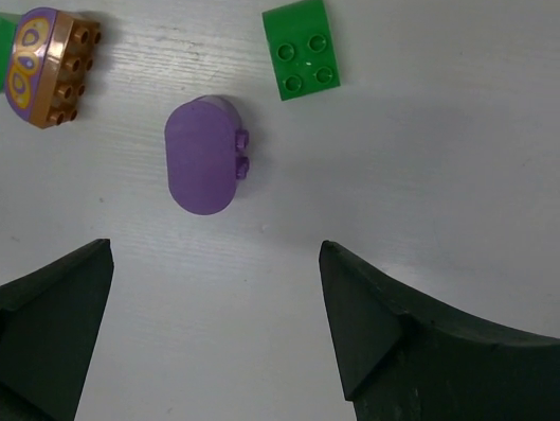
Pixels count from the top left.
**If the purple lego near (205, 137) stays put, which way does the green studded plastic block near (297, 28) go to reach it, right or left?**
Left

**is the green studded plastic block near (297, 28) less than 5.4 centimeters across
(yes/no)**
Yes

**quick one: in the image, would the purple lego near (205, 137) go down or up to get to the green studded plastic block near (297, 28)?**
Up

